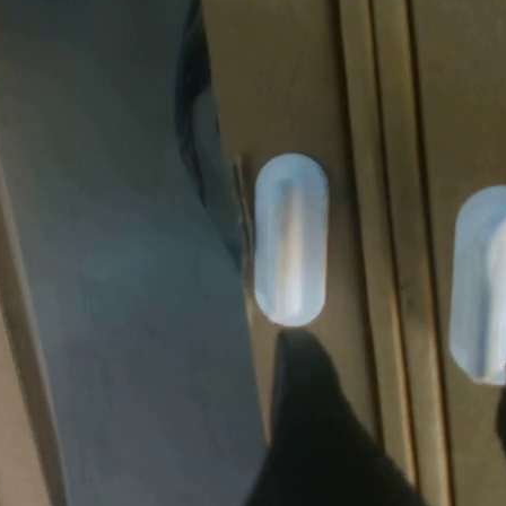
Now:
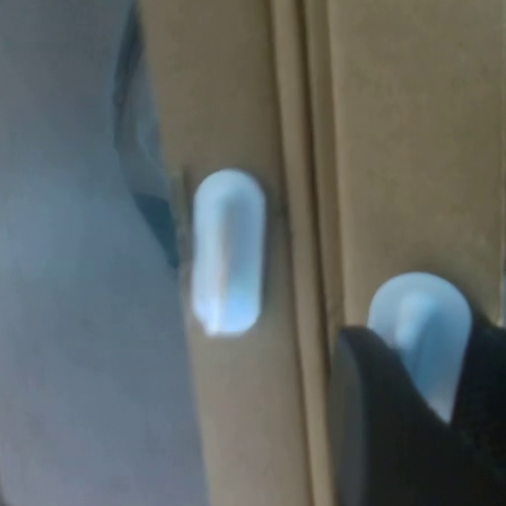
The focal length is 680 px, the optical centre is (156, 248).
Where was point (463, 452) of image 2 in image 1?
on the gripper
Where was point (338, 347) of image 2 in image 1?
moved
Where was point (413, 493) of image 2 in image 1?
on the gripper
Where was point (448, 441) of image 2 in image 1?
on the gripper
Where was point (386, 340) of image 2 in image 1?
moved
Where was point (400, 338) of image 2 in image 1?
moved
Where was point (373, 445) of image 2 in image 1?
on the gripper
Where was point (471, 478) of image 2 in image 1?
on the gripper
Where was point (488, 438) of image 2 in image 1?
on the gripper
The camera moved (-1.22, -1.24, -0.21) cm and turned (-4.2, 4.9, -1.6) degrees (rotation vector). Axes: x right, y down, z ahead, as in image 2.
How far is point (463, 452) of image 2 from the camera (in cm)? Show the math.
In image 1: it moves with the camera, so can't triangulate
Estimated depth ≈ 7.7 cm
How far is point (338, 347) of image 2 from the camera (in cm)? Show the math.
In image 1: it moved, so can't triangulate
Estimated depth ≈ 11.7 cm
